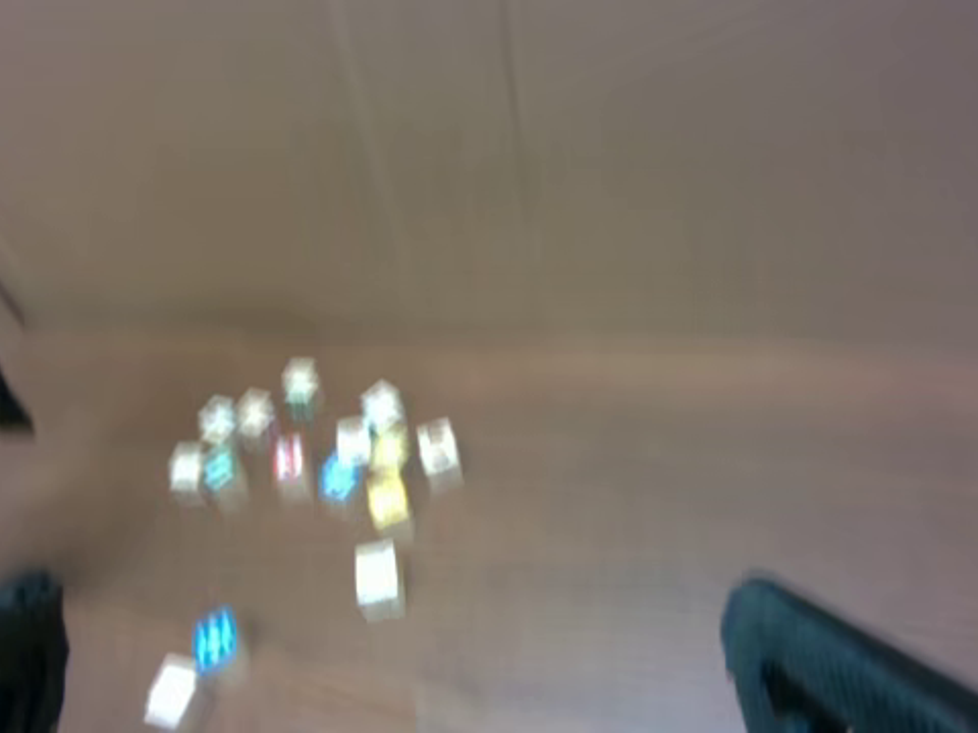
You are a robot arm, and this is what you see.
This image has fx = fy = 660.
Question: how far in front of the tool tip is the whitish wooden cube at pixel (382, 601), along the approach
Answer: 306 mm

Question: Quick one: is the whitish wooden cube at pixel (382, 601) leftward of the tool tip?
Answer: yes

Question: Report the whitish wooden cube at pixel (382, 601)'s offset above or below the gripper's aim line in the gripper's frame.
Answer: down 298 mm

